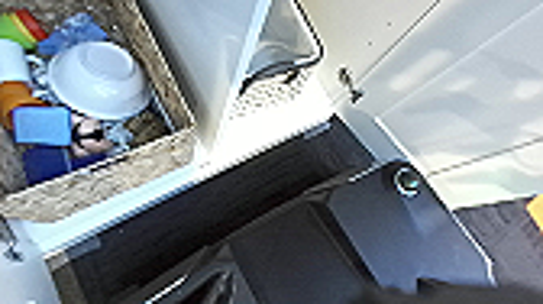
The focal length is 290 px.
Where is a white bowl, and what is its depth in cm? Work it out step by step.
Location: (101, 76)
Opposite edges: (74, 108), (129, 53)
Apparent span = √((129 − 74)² + (108 − 53)²) = 78 px
Actual span ≈ 14.7 cm
Distance = focal length × actual span / apparent span = 290 × 14.7 / 78 = 54.7 cm
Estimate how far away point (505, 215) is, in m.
0.999
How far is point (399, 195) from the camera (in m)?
0.576
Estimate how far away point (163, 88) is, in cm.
56.0
